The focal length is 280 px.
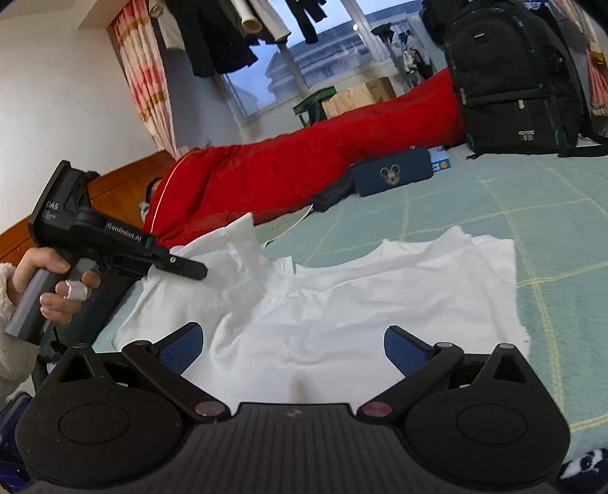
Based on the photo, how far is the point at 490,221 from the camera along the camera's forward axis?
1.014 feet

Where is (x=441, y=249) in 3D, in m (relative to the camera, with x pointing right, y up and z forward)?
(0.161, 0.013, 0.282)

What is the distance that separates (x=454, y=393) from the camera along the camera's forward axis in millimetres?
56

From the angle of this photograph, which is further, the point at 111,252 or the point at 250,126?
the point at 250,126

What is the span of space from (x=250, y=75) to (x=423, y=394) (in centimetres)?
304.4

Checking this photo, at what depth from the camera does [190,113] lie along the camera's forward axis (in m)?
2.079

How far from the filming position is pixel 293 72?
2.246 metres

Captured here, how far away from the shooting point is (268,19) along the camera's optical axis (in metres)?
1.424

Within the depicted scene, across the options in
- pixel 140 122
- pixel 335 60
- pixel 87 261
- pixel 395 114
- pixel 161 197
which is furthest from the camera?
pixel 335 60

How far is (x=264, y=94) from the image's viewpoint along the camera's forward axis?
97.13 inches

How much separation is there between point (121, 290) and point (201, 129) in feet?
5.918

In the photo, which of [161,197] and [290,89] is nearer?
[161,197]

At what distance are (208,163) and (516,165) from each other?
1.100 m

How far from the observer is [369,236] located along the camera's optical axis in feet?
1.441

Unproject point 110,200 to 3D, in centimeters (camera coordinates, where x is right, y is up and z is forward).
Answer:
(-98.5, 32.4, 126.7)

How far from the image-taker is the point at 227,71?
1902 mm

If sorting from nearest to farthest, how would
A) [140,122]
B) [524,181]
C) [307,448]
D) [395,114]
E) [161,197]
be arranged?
1. [307,448]
2. [524,181]
3. [395,114]
4. [161,197]
5. [140,122]

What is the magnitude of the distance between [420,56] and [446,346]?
6.103ft

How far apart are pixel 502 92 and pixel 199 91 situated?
2.563 meters

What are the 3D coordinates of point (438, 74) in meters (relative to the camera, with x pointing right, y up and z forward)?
(0.497, 0.644, 0.726)

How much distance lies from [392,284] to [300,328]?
0.106 meters

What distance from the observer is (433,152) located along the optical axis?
2.080ft

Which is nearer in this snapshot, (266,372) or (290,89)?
(266,372)
